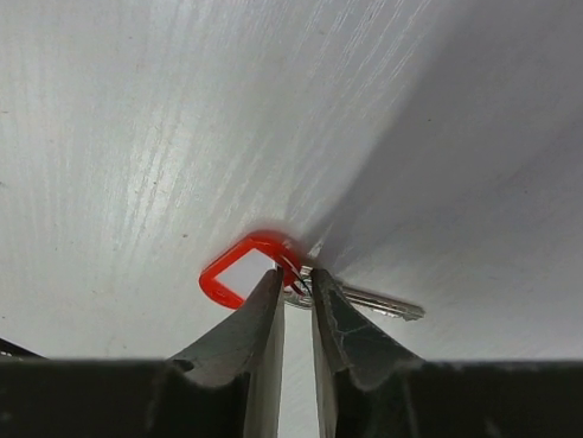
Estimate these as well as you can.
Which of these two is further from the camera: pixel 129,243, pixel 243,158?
pixel 129,243

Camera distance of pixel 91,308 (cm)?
21.4

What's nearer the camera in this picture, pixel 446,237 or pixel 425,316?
pixel 446,237

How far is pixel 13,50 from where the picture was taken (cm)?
12.3

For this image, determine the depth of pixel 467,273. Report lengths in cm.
13.4

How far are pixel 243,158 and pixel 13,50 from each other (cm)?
6.6

